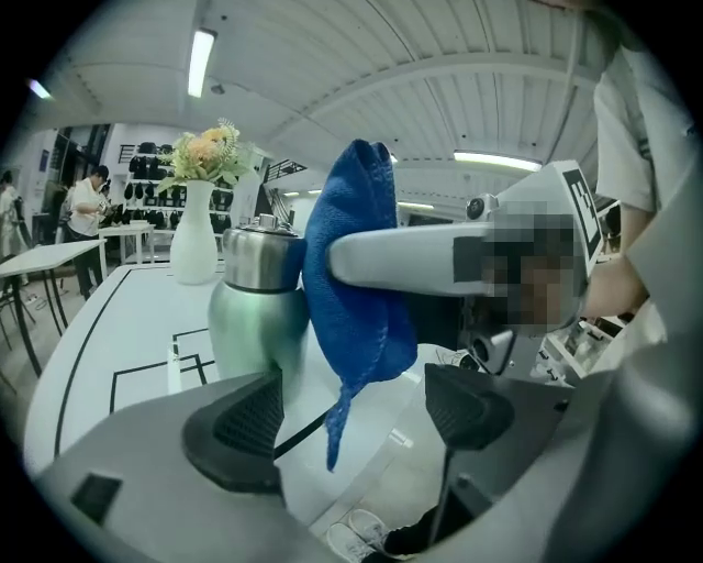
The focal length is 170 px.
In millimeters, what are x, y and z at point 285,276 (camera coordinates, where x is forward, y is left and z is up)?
(87, 38, 4)

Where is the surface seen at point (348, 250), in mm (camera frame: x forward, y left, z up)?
(93, 3, 20)

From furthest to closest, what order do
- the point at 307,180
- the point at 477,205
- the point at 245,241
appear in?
the point at 307,180 → the point at 477,205 → the point at 245,241

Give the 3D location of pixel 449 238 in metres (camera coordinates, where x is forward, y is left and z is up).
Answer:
(0.076, -0.049, 0.024)

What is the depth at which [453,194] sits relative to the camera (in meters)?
3.59

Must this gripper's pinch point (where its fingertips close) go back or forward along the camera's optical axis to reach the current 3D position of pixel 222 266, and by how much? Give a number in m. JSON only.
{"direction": "forward", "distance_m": 0.282}

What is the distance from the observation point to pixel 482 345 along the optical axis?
0.349 ft

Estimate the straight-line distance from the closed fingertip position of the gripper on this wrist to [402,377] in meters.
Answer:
0.11

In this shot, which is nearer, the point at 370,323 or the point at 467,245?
the point at 467,245

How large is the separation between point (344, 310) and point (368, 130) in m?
3.25

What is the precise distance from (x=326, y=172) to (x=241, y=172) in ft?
14.39

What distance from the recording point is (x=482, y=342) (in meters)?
0.11

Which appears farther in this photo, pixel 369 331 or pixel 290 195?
pixel 290 195

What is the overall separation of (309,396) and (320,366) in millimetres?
43

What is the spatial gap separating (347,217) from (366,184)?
2.3 centimetres

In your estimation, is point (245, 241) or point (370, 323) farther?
point (370, 323)

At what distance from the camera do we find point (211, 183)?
23.0 centimetres

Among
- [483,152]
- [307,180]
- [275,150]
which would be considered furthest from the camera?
[307,180]

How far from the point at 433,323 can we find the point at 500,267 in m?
0.07

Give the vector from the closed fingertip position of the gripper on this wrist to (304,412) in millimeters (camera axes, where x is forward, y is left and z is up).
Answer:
(4, 49, -53)

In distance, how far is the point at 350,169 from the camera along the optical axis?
91 millimetres

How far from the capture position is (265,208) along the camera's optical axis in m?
4.67

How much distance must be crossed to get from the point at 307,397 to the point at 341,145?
3860 mm

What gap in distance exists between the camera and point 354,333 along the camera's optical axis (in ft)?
0.33

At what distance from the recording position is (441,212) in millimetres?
4473

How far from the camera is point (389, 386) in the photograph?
0.16 meters

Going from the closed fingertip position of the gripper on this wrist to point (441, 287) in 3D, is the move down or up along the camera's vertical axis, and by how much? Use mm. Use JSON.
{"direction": "up", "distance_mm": 52}
